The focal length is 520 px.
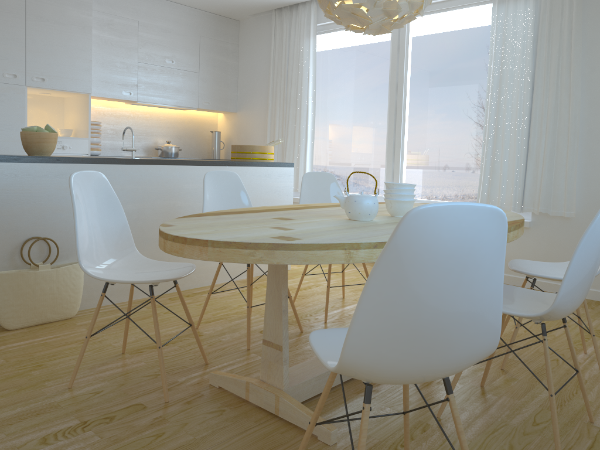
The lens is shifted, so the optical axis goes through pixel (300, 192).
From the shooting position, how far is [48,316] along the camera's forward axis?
295 centimetres

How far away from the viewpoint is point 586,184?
3.92 meters

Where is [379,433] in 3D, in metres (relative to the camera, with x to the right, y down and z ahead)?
(0.29, 0.87, 1.88)

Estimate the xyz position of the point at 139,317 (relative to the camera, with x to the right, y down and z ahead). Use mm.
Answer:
(-962, 754, 3115)

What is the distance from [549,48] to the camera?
4.01 m

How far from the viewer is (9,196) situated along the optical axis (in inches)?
113

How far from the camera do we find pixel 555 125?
3983mm

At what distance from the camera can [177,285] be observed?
7.76 ft

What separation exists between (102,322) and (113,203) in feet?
3.09

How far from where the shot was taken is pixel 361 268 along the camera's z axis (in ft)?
15.6

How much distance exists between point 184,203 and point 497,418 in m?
2.48

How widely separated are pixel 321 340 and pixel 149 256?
2356 millimetres

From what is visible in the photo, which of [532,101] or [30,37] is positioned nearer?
[532,101]

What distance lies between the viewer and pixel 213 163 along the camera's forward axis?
12.8 feet

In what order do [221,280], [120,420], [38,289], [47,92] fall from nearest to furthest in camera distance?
1. [120,420]
2. [38,289]
3. [221,280]
4. [47,92]

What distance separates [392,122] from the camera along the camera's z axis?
16.8 ft

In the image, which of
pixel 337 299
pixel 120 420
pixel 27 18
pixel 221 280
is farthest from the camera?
pixel 27 18

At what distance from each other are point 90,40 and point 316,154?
101 inches

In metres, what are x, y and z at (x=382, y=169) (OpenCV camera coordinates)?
(0.84, -0.24, 5.26)

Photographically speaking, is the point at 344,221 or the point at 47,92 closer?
the point at 344,221

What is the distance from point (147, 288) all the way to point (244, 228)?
1.96 m

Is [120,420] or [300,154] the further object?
[300,154]

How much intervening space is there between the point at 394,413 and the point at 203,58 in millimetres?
5309
